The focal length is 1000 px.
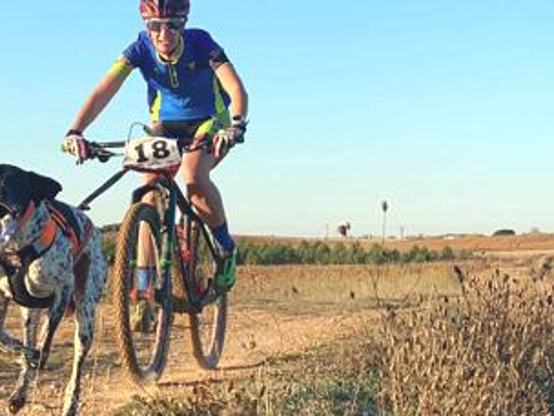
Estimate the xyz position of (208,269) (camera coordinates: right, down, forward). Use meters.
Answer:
(-0.50, 0.44, 7.24)

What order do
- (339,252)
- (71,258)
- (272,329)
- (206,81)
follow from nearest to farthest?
1. (71,258)
2. (206,81)
3. (272,329)
4. (339,252)

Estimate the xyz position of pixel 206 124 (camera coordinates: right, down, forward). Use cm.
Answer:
(-46, -54, 652)

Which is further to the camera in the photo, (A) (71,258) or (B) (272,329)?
(B) (272,329)

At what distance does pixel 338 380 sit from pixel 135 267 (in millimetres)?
1592

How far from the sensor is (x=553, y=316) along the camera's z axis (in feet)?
25.4

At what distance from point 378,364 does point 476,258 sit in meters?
22.2

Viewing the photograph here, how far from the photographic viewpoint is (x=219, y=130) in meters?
6.42

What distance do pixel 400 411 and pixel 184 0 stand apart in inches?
113

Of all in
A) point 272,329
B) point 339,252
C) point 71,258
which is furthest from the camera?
point 339,252

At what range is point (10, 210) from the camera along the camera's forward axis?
5.10 metres

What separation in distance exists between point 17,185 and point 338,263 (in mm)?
23141

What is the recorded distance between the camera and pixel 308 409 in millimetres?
5453

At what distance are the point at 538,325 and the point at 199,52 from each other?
2.99 metres

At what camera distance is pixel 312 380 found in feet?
21.5

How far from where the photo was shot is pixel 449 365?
5.44 metres

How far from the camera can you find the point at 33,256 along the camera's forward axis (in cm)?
526

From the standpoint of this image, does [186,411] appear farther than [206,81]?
No

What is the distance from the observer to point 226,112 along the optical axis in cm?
707

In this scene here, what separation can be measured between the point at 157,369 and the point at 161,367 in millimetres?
46

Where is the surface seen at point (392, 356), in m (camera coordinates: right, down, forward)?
(0.68, 0.88, 6.04)

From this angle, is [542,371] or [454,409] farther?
[542,371]

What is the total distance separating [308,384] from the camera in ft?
21.0
